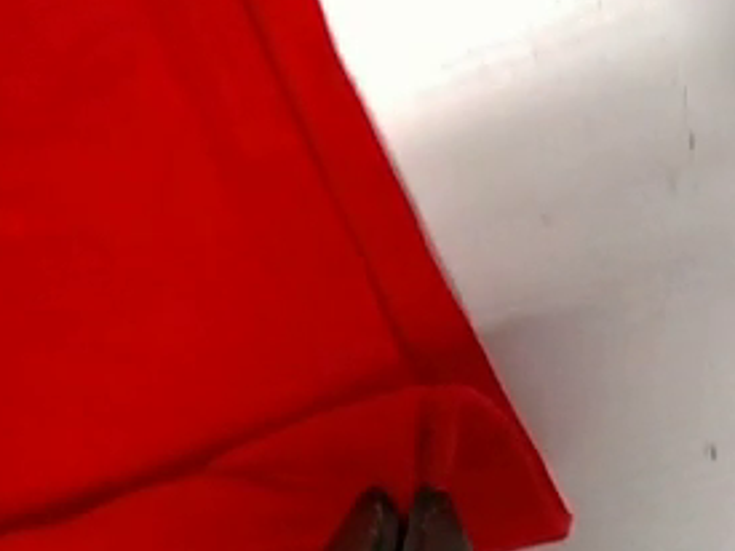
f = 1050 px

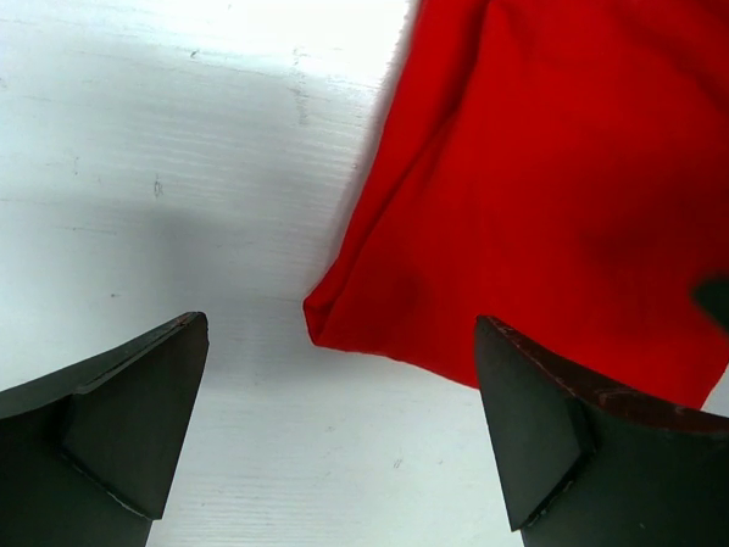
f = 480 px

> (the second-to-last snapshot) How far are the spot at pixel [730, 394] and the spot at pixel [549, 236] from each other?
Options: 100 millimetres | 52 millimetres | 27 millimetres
52 millimetres
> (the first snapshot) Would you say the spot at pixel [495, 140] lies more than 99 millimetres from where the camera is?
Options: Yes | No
Yes
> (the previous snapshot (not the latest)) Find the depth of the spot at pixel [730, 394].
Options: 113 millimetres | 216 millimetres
216 millimetres
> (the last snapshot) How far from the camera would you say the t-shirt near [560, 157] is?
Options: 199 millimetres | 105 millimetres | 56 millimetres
199 millimetres
